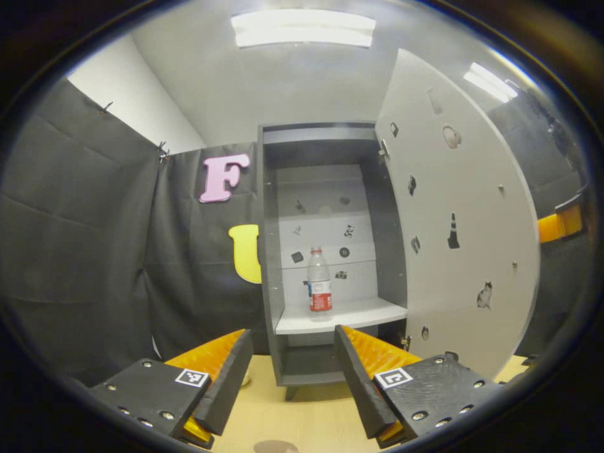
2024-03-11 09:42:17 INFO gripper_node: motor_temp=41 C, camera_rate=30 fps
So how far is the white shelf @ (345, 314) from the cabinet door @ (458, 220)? 0.455 metres
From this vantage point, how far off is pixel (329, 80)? 1.782 metres
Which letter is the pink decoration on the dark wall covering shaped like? The pink decoration is shaped like the letter F.
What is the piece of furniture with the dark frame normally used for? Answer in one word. Storage
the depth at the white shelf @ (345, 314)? 0.558 metres
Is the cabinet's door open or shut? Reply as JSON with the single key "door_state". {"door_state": "open"}
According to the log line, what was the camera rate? 30 fps
